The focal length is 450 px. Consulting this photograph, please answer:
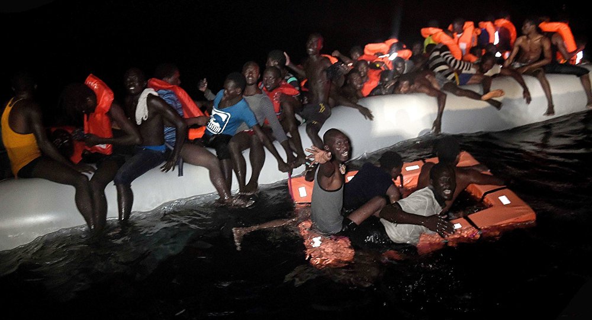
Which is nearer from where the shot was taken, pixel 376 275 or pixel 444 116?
pixel 376 275

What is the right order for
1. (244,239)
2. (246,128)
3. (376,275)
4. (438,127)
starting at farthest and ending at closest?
(438,127), (246,128), (244,239), (376,275)

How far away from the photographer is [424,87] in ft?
18.1

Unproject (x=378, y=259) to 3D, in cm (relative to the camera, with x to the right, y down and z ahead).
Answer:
(58, 70, 313)

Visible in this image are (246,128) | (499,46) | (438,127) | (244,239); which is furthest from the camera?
(499,46)

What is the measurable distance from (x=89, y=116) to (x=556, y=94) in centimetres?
572

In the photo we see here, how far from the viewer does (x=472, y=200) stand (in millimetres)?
3889

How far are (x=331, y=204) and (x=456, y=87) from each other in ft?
10.6

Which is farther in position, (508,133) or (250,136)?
(508,133)

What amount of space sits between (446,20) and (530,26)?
9.08m

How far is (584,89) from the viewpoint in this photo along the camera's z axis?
6.20 metres

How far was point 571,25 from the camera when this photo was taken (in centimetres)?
1226

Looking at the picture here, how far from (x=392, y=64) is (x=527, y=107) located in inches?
73.0

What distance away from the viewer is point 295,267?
315cm

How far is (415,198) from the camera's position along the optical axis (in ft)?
10.7

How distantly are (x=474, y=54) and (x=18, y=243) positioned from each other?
6167mm

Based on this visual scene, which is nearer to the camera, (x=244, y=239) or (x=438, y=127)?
(x=244, y=239)

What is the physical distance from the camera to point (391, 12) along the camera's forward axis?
15.4 meters

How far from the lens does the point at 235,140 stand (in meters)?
4.12

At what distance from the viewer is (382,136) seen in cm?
518

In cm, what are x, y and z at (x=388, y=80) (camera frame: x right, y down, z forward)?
(117, -101, 564)

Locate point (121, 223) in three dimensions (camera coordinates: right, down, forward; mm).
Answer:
(-1489, 544, 3816)

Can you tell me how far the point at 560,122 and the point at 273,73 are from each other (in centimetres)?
409
